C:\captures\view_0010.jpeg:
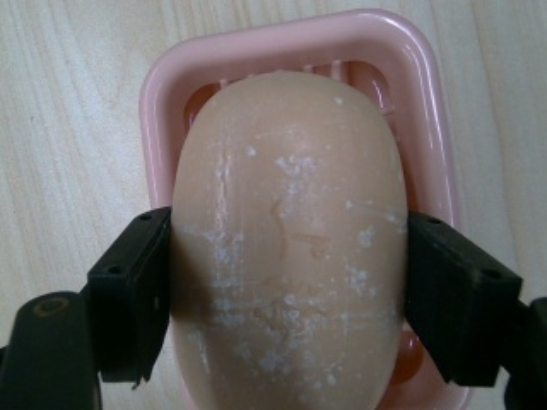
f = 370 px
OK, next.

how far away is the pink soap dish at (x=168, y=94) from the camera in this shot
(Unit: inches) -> Estimated at 4.1 inches.
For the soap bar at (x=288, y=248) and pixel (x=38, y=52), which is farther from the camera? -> It's pixel (x=38, y=52).
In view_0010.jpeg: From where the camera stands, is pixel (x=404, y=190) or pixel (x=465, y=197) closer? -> Pixel (x=404, y=190) is closer.
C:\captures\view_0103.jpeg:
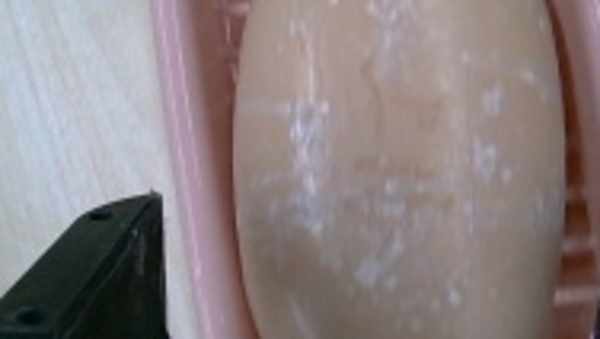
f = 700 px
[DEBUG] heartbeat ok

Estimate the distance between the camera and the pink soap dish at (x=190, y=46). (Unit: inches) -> Around 5.2 inches.
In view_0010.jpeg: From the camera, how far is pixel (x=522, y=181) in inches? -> 5.4 inches or so.
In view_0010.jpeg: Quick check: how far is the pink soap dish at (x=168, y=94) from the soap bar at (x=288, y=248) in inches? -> They're about 2.4 inches apart.
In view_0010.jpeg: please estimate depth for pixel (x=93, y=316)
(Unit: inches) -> Around 2.5 inches.
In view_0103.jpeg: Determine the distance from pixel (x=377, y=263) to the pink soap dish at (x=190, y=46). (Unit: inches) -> Just about 2.1 inches.
